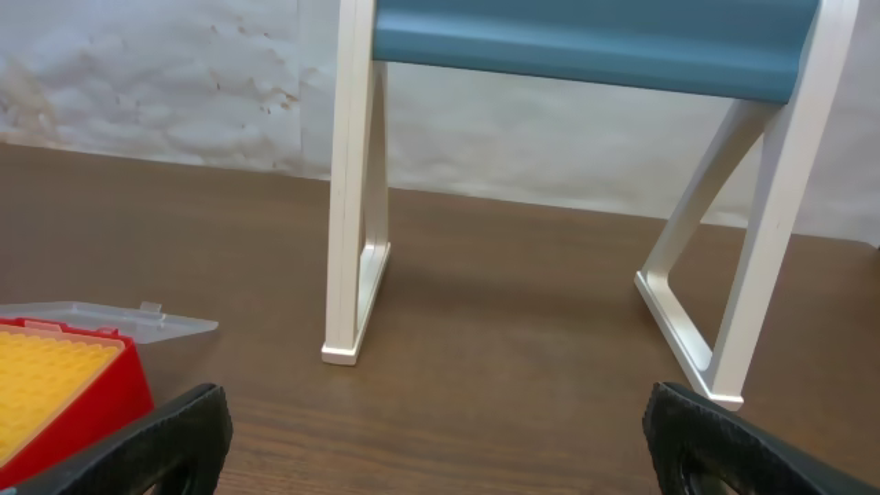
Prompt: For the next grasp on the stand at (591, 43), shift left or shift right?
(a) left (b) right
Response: b

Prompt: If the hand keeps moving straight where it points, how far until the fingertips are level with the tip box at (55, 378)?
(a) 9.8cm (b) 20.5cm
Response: a

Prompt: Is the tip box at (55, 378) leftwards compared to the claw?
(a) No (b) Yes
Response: b

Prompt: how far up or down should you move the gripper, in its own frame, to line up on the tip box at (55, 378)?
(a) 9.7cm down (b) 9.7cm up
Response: a

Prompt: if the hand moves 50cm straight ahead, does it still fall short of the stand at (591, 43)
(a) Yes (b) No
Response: b

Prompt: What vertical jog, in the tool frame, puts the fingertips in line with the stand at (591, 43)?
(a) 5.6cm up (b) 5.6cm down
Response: a

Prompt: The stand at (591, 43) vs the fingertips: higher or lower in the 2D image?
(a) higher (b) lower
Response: a

